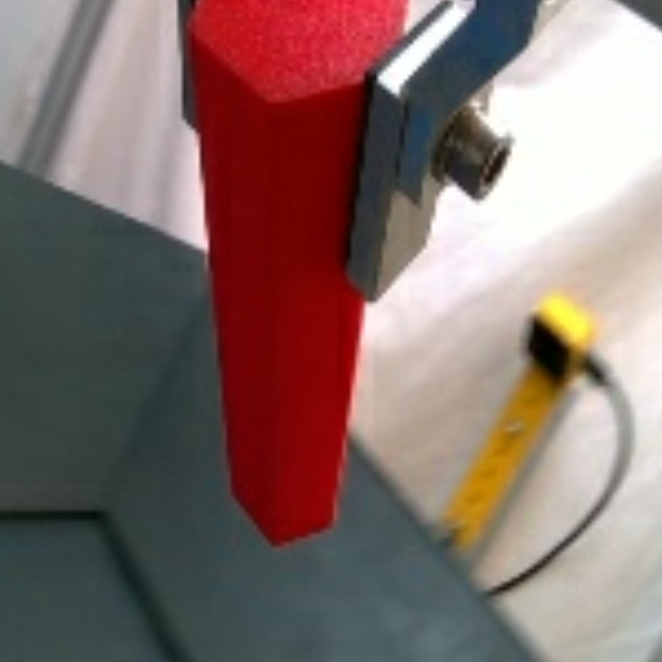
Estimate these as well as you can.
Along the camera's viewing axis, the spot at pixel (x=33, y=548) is 0.507 m out.
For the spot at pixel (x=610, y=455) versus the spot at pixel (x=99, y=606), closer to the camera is the spot at pixel (x=99, y=606).
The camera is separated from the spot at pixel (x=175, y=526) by 0.574 m.
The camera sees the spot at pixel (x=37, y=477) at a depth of 0.530 m.
